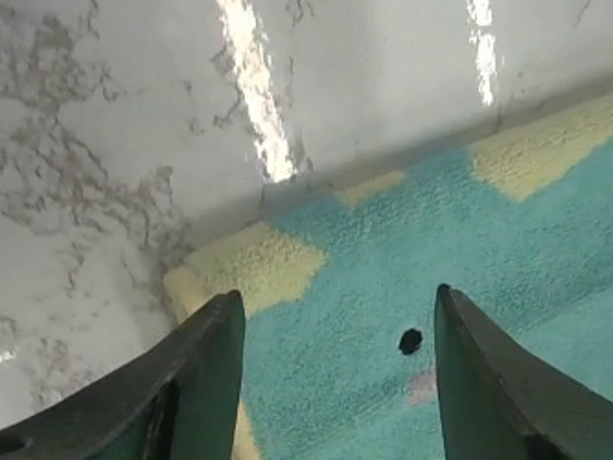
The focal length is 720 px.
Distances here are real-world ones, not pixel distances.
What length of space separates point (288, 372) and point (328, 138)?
67mm

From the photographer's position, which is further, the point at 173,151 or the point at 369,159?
the point at 369,159

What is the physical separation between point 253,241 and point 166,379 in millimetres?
96

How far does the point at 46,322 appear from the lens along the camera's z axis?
0.184m

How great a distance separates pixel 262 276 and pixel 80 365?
5.3 cm

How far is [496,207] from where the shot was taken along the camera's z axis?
0.216 meters

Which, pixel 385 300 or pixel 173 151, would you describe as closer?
pixel 173 151

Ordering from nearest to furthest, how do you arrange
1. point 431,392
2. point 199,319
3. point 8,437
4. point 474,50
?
point 8,437
point 199,319
point 474,50
point 431,392

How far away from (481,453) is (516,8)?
0.142 metres

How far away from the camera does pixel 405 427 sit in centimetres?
24.0

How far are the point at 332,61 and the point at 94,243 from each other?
75mm

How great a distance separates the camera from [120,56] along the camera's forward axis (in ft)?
0.536

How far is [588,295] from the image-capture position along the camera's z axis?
0.819 feet

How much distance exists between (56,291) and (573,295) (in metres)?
0.168

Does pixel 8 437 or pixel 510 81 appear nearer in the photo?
pixel 8 437

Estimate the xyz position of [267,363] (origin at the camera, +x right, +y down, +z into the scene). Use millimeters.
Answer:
(-10, 36, 200)

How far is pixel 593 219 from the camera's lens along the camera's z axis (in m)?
0.237

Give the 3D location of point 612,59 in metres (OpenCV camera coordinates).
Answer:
(0.097, -0.054, 0.222)

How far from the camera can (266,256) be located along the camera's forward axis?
0.190 m

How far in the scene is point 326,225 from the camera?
0.192 meters

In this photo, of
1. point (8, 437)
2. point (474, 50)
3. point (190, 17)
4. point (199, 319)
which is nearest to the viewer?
point (8, 437)

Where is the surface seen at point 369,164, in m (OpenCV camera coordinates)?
(0.018, -0.018, 0.202)

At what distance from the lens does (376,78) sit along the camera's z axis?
191 mm
